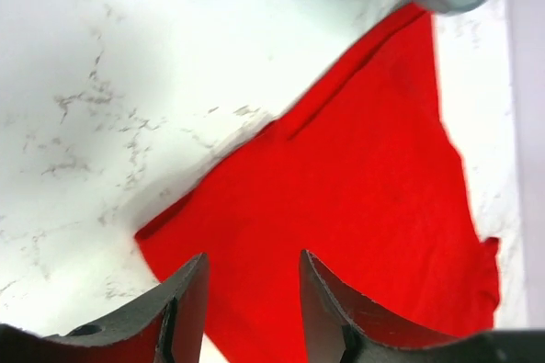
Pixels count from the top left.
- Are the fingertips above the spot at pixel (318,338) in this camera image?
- Yep.
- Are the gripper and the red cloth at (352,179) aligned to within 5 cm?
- nope
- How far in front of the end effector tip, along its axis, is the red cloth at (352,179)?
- That'd be 5 in.
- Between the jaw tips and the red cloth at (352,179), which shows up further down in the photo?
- In the photo, the jaw tips appear further down.
